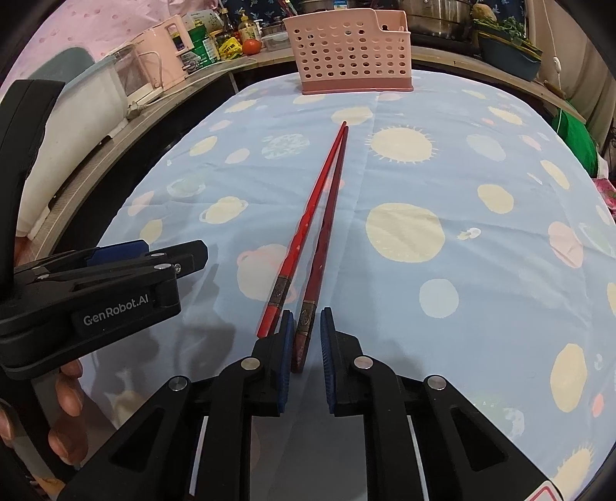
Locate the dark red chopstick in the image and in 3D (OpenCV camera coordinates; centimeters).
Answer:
(325,231), at (1.1, -1.9, 16.1)

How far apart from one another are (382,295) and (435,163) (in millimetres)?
136

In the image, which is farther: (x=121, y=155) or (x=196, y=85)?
(x=196, y=85)

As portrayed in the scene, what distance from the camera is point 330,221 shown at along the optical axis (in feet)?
0.54

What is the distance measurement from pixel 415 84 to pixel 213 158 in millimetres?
349

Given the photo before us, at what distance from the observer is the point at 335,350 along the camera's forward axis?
87 millimetres

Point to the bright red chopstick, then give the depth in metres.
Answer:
(298, 235), 0.162 metres

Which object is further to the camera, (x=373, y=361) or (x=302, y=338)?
(x=302, y=338)

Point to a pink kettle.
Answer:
[161,58]

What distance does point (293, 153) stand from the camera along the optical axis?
0.736 feet

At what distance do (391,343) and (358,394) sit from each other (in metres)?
0.05

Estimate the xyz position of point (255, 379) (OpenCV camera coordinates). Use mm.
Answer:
(-18, 40, 71)

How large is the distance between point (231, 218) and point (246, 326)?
95mm

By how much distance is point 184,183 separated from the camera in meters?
0.24

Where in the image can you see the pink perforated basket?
(354, 53)

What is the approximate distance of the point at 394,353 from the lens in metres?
0.11

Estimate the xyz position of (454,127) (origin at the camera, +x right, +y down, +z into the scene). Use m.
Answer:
(0.166, -0.150, 0.206)

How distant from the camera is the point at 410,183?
171 millimetres

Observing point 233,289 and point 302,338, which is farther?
point 233,289

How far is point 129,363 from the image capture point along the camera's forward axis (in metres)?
0.13

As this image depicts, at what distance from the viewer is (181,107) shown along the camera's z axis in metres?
0.46

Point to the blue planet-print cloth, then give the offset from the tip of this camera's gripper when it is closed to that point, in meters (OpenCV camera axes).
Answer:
[462,192], offset (0.120, -0.089, 0.027)
